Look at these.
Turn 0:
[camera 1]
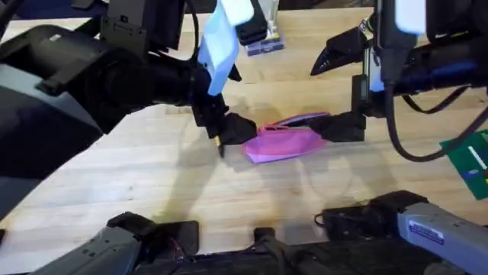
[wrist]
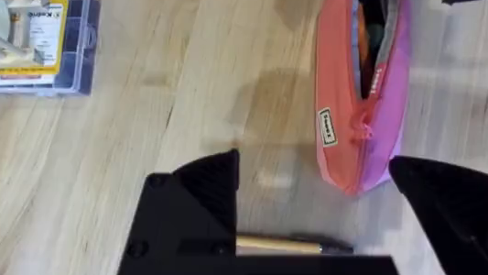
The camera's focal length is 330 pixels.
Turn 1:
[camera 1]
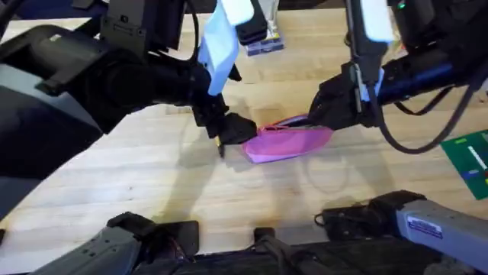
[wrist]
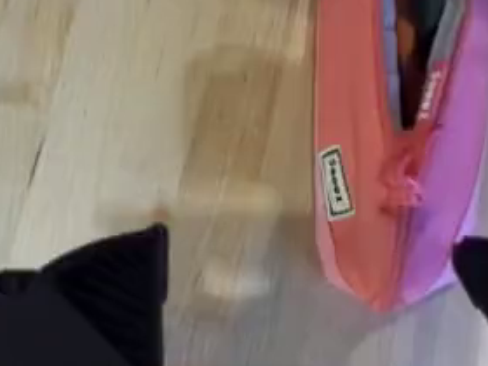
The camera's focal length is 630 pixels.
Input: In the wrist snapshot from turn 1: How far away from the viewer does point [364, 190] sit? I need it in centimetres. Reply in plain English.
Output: Around 29.2 centimetres.
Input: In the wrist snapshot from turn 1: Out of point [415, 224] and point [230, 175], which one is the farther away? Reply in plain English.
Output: Point [230, 175], by depth.
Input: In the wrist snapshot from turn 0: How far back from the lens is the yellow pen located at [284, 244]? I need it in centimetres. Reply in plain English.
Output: About 34.9 centimetres.
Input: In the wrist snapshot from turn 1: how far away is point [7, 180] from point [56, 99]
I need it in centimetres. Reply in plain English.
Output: 5.9 centimetres or so.
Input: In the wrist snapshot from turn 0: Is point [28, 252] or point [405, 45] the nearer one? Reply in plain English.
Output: Closer: point [405, 45]
